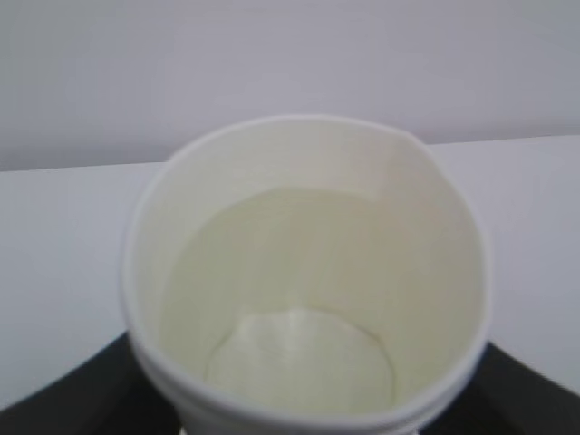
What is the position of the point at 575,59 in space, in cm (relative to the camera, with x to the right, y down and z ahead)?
(24.7, -12.4, 39.0)

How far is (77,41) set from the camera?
308 millimetres

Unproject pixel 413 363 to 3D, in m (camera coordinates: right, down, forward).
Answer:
(0.028, 0.037, 0.102)

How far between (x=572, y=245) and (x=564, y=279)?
0.04 metres

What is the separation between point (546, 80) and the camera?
39.8cm

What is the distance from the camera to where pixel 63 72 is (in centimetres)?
32.0

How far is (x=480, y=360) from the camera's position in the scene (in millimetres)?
82

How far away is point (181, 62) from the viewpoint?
330 millimetres

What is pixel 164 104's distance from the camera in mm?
349

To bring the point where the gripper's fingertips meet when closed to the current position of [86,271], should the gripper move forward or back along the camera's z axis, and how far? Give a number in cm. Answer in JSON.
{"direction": "forward", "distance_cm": 12.3}

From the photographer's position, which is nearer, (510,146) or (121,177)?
(121,177)

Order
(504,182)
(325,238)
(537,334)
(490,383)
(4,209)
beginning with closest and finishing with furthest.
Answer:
(490,383), (325,238), (537,334), (4,209), (504,182)

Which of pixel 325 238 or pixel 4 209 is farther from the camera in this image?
pixel 4 209

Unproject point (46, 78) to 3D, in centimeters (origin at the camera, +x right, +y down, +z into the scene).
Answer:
(-17.3, -8.8, 32.0)

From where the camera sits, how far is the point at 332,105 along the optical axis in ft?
1.24

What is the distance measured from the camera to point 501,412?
2.57 inches

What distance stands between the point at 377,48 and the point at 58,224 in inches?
10.24

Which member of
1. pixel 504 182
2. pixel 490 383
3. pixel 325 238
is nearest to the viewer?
pixel 490 383

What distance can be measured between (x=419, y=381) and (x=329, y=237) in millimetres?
47

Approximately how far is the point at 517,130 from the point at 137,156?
352mm

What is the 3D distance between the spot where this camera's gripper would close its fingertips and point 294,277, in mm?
21

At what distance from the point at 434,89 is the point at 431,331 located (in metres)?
0.33

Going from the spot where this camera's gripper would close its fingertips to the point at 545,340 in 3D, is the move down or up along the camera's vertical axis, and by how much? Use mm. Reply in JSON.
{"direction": "down", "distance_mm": 32}

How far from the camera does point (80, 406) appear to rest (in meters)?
0.07

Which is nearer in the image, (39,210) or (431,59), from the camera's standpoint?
(39,210)

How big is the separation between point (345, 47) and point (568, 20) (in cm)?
18.6

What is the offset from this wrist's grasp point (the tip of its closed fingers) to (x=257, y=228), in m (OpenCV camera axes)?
(-0.012, -0.028, 0.005)
